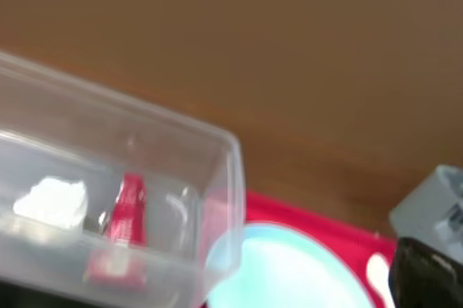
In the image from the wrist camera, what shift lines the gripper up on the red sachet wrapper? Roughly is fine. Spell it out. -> left: five centimetres, down: seventeen centimetres
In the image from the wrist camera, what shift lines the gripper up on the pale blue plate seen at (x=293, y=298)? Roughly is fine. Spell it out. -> right: eleven centimetres, down: twenty-nine centimetres
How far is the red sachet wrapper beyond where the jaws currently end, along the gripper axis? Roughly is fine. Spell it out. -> sixteen centimetres
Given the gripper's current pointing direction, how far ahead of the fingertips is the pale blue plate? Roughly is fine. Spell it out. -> twenty-three centimetres
